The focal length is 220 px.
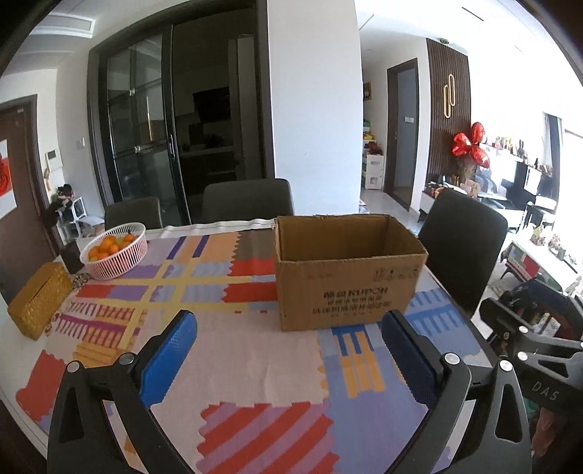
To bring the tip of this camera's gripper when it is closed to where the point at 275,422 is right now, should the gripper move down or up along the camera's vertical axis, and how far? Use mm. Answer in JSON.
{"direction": "down", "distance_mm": 200}

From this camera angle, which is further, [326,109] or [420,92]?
[420,92]

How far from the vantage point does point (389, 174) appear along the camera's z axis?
11.034ft

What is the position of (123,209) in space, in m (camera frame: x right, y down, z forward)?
(-0.747, -0.173, 0.802)

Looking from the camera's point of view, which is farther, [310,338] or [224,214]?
[224,214]

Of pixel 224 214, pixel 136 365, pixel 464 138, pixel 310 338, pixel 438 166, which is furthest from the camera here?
pixel 438 166

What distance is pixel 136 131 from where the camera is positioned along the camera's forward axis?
4.299 feet

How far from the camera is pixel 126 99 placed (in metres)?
1.143

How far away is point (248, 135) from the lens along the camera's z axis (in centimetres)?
147.1

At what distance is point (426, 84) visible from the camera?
5.456 ft

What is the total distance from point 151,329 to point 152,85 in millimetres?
1758

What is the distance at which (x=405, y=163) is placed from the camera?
10.246 feet

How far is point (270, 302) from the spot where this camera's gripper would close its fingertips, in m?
0.321

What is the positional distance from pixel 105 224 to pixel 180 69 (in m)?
3.358

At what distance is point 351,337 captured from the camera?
355mm

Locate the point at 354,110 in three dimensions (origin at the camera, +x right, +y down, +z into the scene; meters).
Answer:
(0.433, -0.908, 1.236)

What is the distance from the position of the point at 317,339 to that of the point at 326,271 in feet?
0.449

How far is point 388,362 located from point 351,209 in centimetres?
142.7

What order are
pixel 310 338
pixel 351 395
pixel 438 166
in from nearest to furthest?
pixel 351 395 < pixel 310 338 < pixel 438 166

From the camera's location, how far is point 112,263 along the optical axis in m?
0.486

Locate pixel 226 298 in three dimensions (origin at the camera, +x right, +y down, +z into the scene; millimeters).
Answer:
(-132, 106, 455)

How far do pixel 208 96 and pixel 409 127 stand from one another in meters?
3.237

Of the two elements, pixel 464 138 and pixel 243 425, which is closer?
pixel 243 425

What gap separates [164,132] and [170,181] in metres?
0.406

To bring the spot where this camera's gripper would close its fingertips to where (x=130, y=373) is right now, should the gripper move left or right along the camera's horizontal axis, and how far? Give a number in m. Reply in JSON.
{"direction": "left", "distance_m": 0.057}

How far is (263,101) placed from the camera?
46.88 inches

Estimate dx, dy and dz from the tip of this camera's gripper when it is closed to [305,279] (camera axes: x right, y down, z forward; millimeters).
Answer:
(23, 8, 177)
